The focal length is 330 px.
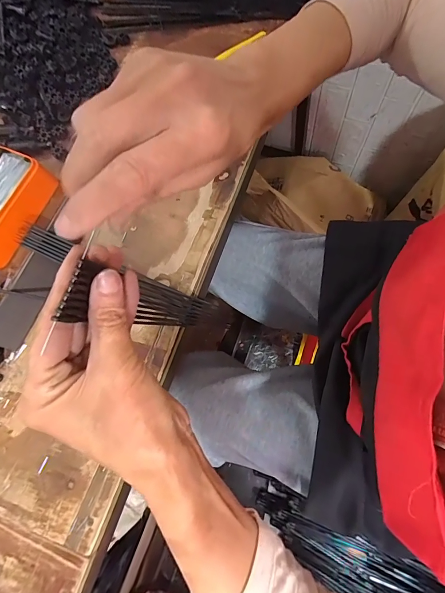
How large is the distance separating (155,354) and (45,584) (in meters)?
0.230

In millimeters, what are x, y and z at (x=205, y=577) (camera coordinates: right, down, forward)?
(-6, 165, 220)

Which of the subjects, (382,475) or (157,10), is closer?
(382,475)

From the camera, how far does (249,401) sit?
0.462 metres

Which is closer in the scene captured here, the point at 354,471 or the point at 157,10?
the point at 354,471

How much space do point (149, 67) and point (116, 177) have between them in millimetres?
59

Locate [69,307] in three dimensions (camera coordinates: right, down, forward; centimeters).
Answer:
(-8.2, 0.4, 19.9)

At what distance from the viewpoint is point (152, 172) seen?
5.97 inches

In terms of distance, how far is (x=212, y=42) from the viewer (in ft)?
1.548

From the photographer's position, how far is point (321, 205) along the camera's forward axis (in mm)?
989

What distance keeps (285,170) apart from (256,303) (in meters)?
0.586

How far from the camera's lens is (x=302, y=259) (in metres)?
0.476

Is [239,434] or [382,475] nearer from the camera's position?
[382,475]

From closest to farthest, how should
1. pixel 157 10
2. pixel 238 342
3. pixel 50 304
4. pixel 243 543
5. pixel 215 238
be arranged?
pixel 50 304
pixel 243 543
pixel 215 238
pixel 157 10
pixel 238 342

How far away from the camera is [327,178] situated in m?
0.944

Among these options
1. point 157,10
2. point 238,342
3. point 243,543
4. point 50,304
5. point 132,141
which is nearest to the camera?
point 132,141

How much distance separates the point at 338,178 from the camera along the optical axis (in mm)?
944

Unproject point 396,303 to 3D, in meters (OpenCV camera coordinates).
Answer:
(0.150, 0.005, 0.264)

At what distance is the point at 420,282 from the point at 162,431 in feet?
0.678

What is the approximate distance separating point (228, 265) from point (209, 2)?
0.398 metres

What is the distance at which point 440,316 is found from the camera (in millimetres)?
205

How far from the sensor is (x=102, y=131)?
153 millimetres

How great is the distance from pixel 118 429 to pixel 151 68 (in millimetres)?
188
